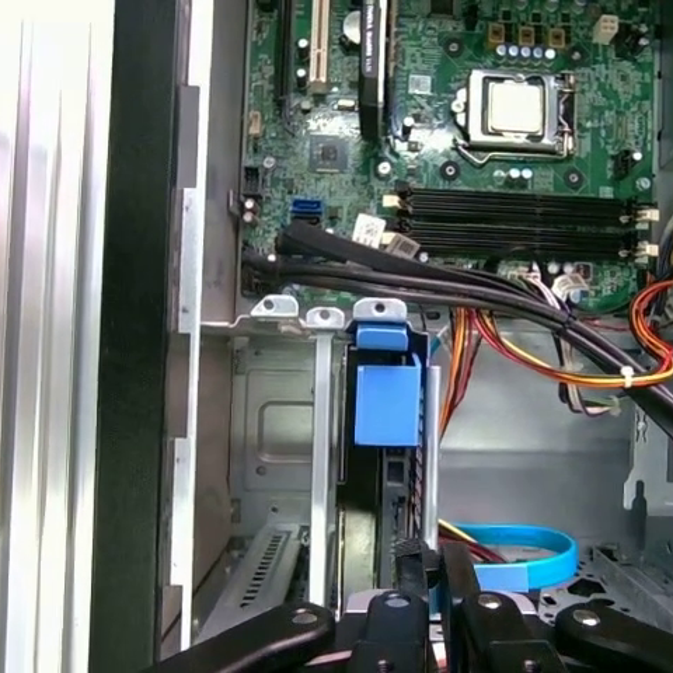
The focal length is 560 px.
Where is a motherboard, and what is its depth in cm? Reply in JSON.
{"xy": [453, 132], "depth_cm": 32.9}
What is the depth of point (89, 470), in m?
0.326
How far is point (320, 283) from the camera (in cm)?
25.8
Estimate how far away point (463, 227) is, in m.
0.321
